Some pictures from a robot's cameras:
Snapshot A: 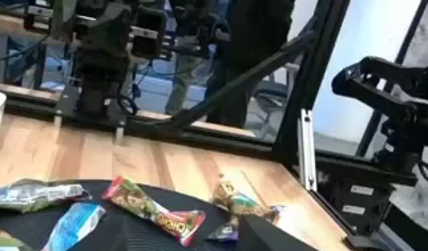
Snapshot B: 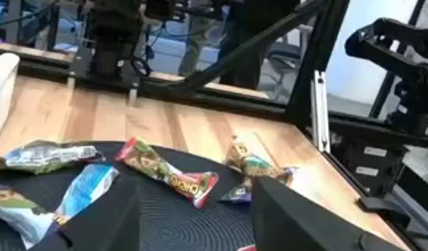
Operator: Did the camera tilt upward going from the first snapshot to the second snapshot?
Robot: no
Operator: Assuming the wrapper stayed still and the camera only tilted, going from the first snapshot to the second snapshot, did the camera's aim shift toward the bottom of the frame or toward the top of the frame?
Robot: toward the bottom of the frame
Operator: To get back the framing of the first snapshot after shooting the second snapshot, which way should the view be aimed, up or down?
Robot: up
